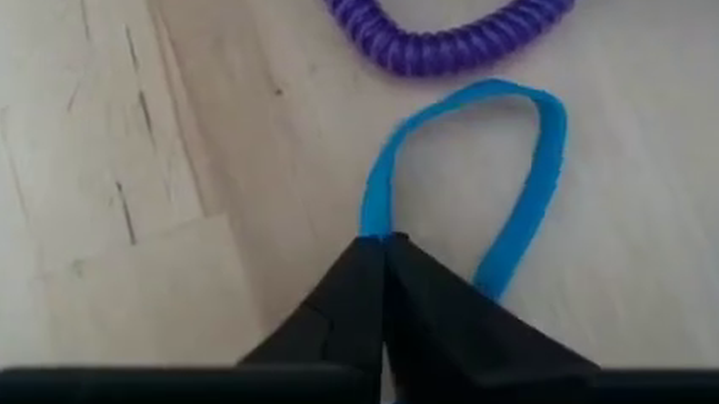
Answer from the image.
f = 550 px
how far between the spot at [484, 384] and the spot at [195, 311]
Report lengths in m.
About 0.071 m apart.
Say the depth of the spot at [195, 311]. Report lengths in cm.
I'd estimate 11.1 cm.
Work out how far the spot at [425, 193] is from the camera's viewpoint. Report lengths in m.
I'd say 0.109 m.
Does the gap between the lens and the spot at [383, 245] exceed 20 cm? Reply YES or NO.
NO
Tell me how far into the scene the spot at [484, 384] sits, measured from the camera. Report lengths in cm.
5.6 cm from the camera.
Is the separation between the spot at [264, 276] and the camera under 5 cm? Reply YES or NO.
NO
